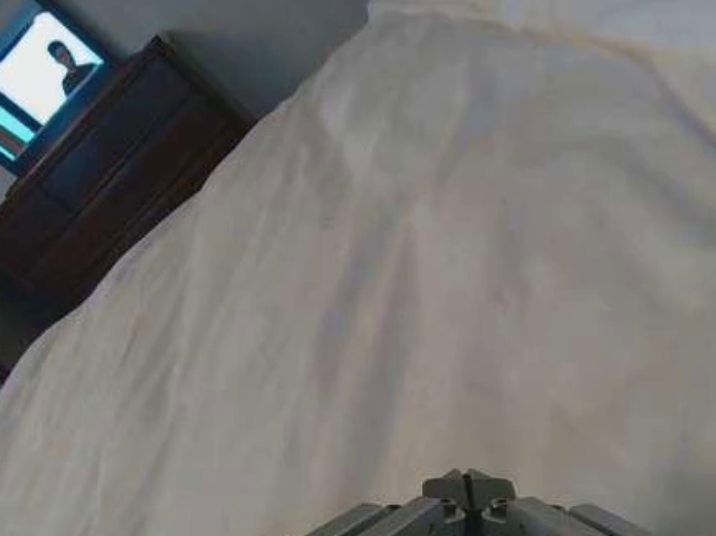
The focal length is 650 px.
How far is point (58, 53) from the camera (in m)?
2.70
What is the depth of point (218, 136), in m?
2.60
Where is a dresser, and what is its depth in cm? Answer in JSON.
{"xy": [155, 131], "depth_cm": 252.4}
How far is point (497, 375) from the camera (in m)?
0.34
